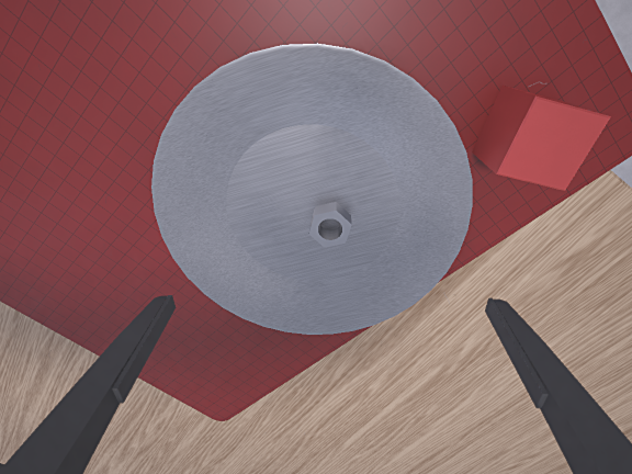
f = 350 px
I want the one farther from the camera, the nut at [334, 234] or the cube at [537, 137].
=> the nut
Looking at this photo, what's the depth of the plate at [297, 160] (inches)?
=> around 11.2 in
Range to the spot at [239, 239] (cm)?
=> around 32.4 cm
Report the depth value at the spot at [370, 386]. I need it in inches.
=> around 16.8 in
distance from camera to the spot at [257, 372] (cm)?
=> around 42.2 cm
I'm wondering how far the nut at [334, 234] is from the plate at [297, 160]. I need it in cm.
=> around 7.0 cm
